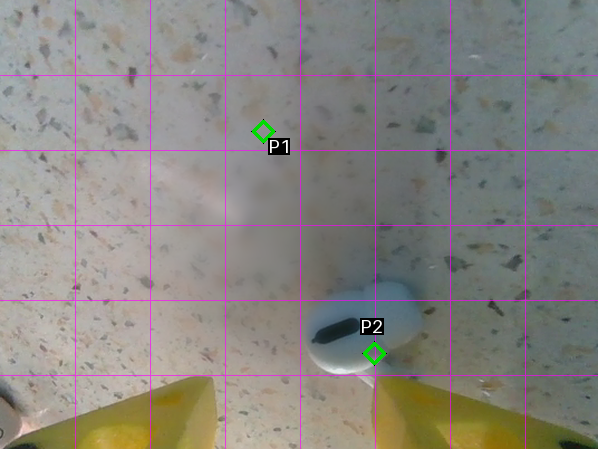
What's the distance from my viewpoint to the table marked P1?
Somewhere near 82 millimetres.
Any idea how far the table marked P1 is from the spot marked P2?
Roughly 50 millimetres in a straight line.
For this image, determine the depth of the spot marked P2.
I'd estimate 90 millimetres.
